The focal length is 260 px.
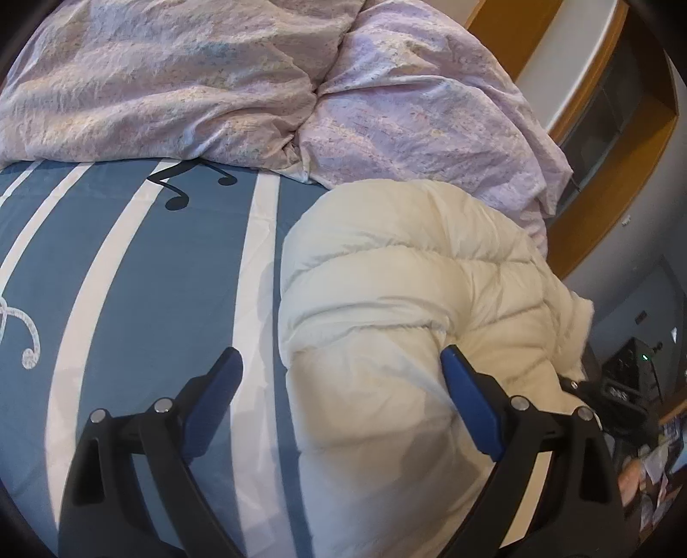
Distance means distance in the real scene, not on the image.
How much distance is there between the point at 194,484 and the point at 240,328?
135 millimetres

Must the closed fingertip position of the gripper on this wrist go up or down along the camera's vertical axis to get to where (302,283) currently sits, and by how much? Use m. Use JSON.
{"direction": "up", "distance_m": 0.033}

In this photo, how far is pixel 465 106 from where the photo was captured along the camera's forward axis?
266mm

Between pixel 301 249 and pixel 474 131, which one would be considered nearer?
pixel 301 249

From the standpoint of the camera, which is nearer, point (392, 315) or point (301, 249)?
point (392, 315)

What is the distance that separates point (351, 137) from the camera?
30.1cm

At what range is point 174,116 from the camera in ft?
0.68

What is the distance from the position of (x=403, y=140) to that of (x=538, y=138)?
28.1 cm

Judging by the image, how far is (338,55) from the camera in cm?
26.0

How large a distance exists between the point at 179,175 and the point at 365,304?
26.6 cm

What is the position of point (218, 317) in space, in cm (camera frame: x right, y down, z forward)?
(-8.6, 2.6, 16.8)

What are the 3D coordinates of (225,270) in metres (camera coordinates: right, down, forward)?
(-0.093, -0.008, 0.195)

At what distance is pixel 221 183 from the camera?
0.26 meters

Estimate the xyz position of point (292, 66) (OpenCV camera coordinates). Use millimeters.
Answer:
(-60, -258, 236)

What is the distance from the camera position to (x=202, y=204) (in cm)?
22.9

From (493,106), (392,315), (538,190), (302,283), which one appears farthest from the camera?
(538,190)

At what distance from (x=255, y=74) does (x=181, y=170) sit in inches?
5.68

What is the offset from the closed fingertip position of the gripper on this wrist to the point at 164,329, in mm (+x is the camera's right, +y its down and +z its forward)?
(-118, -2, 14)

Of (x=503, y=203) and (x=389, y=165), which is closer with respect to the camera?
(x=389, y=165)

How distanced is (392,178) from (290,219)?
0.490 feet

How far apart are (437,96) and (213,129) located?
0.27 metres

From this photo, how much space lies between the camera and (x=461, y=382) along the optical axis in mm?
89

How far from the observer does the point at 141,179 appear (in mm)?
215

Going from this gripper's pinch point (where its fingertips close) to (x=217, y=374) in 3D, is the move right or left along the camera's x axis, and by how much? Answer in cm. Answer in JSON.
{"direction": "left", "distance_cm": 4.7}

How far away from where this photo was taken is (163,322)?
0.15 meters

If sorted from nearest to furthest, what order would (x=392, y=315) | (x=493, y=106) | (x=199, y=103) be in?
(x=392, y=315)
(x=199, y=103)
(x=493, y=106)

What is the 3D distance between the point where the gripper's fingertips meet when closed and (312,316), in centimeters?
2.2
